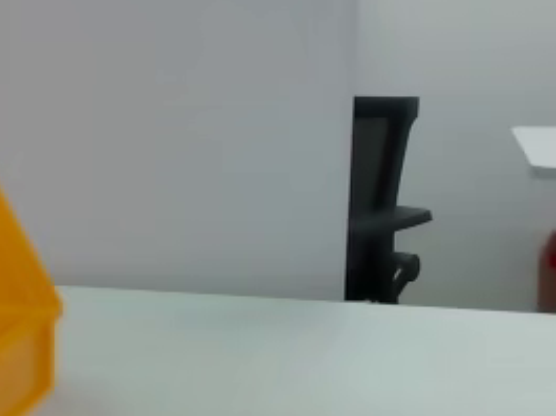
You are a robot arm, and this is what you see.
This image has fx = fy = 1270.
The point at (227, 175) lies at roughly 0.83 metres from the camera.
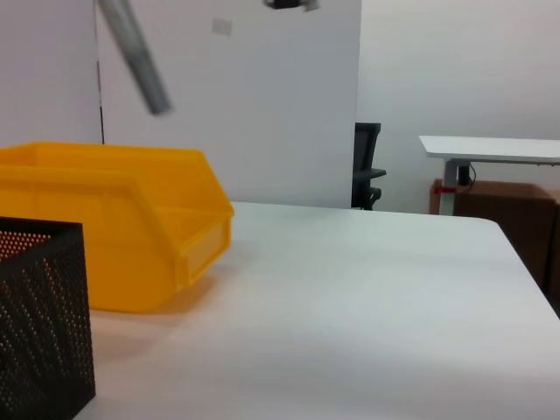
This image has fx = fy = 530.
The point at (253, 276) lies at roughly 0.53 metres from the camera.
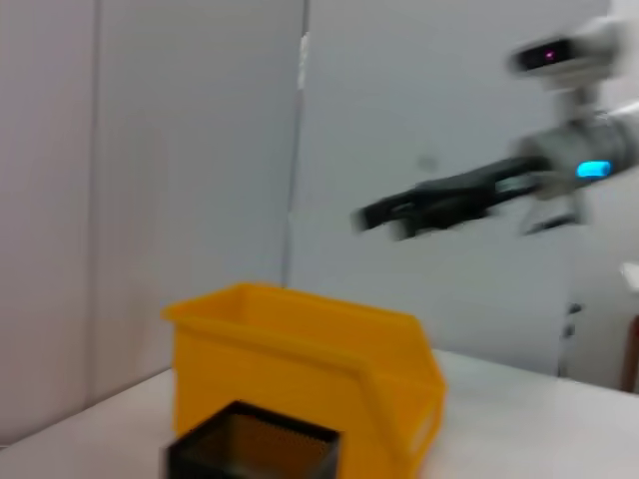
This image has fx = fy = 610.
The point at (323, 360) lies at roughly 0.45 metres from the camera.
